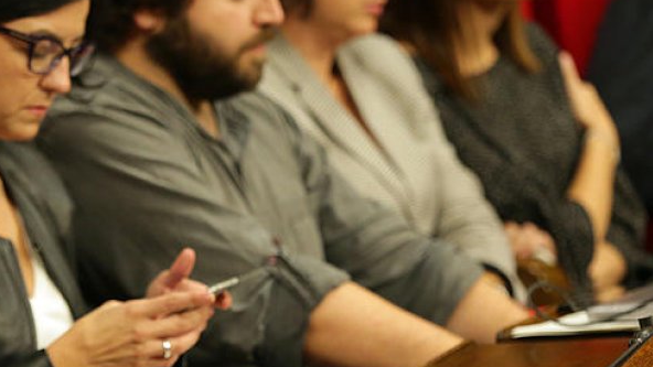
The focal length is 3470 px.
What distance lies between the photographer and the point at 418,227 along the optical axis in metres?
6.57

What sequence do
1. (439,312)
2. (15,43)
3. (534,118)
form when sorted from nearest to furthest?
(15,43)
(439,312)
(534,118)

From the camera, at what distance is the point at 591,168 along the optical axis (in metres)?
7.20

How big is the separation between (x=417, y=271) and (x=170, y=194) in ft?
2.74

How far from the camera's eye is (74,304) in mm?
5091

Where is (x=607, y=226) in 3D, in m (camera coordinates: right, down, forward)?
(0.59, 0.09, 7.30)

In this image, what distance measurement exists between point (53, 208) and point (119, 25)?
623 mm

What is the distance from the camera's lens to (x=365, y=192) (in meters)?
6.43

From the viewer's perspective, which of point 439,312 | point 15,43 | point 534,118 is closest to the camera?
point 15,43

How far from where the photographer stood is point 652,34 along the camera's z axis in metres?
7.89

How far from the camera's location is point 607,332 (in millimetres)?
4935

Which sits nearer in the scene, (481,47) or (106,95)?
(106,95)

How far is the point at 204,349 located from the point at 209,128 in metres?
0.59

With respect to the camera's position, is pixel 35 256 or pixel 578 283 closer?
pixel 35 256

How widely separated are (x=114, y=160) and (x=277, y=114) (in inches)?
34.9

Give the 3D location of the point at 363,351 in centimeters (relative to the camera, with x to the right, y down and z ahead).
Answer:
(6, 26, 541)

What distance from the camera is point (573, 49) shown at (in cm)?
828

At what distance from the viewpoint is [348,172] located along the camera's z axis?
6.44 m

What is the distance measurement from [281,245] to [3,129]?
3.17ft

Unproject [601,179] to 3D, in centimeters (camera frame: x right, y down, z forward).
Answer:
(57, -1, 716)

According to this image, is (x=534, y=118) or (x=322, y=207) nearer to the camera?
(x=322, y=207)

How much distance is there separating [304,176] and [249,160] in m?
0.27

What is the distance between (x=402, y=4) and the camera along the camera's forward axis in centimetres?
733
